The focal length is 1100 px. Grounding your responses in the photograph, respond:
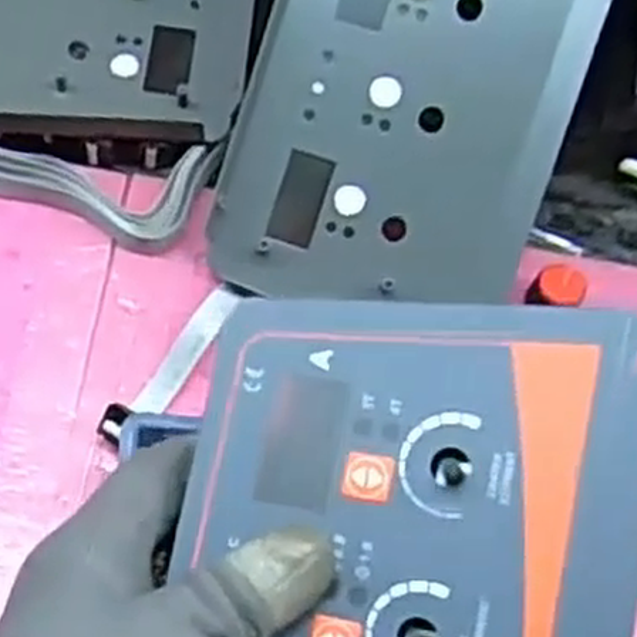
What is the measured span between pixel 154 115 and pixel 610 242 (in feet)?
0.706

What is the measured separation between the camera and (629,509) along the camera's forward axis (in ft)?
0.984

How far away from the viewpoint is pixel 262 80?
47.6 cm

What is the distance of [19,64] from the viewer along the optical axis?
498mm

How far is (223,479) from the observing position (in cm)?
31.8

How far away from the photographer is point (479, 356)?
315 mm

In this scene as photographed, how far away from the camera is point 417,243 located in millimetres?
480

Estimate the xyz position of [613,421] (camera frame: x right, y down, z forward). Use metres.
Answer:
(0.078, 0.028, 0.305)

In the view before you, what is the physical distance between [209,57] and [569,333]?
26.3 cm

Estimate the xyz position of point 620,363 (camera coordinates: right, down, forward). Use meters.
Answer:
(0.080, 0.013, 0.309)

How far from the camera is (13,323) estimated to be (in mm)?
459

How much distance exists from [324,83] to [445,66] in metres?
0.050

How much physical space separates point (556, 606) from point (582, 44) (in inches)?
10.44

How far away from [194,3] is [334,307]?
0.249 metres

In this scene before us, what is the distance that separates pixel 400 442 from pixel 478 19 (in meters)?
0.233

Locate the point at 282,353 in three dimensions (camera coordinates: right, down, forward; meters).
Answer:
(-0.011, 0.010, 0.326)

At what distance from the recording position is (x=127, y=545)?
0.993 feet

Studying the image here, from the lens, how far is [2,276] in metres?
0.469
